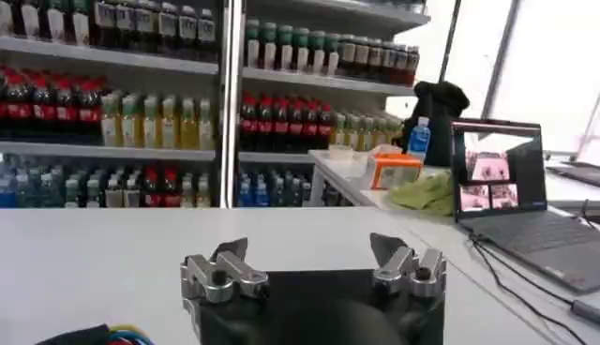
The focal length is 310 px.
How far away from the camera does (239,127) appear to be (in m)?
1.345

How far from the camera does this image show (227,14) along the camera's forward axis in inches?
43.15

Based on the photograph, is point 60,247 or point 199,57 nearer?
point 60,247

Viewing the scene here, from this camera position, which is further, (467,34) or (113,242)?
(467,34)

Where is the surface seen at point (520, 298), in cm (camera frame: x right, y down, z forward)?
(32.3, 17.9, 45.8)

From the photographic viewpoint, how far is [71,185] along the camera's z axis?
1.217m

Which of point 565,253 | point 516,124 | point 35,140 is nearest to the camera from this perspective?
point 565,253

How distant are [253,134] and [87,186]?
700 millimetres

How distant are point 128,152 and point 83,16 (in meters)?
0.499

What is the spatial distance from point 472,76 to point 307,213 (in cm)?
220.6

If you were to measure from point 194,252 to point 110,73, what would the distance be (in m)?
1.329

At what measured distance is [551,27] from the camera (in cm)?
209.8

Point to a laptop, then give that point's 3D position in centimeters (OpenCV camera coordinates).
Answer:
[506, 193], at (51.0, 3.8, 77.3)

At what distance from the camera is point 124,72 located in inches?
56.58

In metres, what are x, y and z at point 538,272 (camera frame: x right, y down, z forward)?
(0.415, 0.166, 0.543)

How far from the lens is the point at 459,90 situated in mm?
1396

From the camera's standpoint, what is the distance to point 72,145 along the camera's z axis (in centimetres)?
115.5

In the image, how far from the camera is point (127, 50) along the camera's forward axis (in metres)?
1.189
